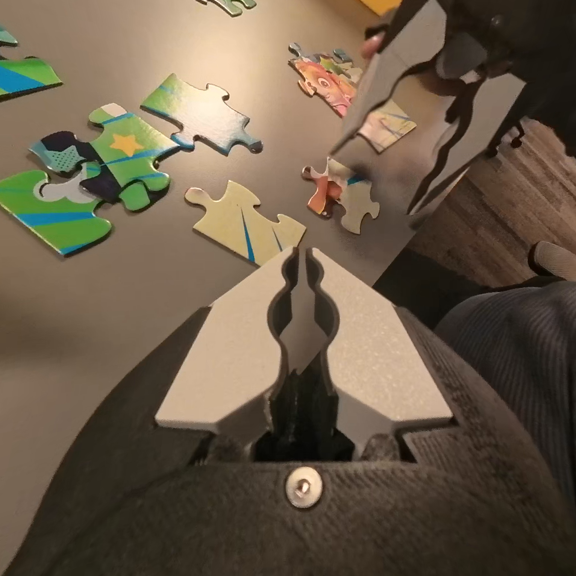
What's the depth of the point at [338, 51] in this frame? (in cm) 30.9 centimetres
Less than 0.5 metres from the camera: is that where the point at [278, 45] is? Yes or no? yes
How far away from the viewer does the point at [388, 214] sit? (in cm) 23.9 centimetres
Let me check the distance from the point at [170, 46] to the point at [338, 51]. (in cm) 18.0 centimetres
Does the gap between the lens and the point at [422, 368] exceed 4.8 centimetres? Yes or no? yes
